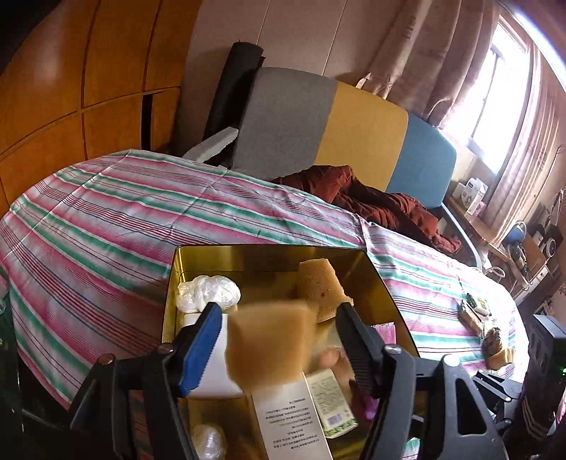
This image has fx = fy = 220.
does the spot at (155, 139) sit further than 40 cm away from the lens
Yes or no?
Yes.

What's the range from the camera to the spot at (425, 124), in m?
0.784 m.

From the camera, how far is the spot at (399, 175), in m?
0.907 m.

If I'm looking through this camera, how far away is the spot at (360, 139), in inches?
33.8 in.

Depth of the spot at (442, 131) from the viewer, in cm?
89.1 cm.

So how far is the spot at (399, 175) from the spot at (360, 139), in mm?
261 mm.

